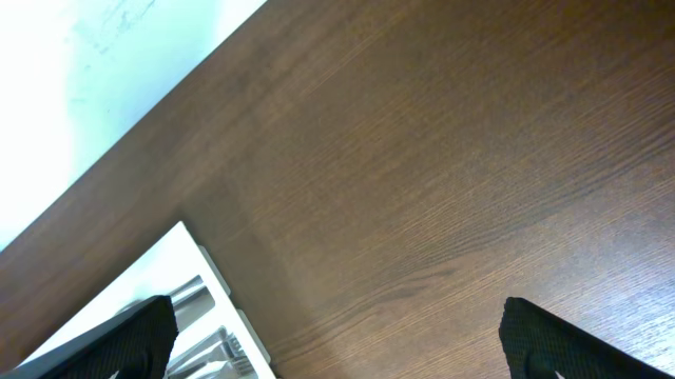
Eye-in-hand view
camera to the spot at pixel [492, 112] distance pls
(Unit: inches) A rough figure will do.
15 inches
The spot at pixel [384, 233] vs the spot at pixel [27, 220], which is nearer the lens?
The spot at pixel [384, 233]
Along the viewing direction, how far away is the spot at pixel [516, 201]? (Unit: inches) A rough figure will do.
14 inches
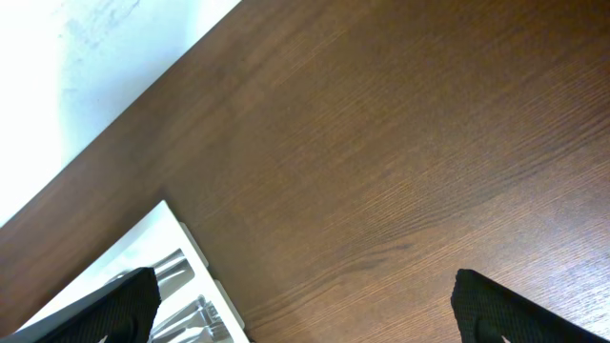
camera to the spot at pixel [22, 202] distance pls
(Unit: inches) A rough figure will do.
23 inches
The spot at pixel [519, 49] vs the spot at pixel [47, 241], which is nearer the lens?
The spot at pixel [519, 49]
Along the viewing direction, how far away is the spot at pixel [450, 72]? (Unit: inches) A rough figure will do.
14 inches
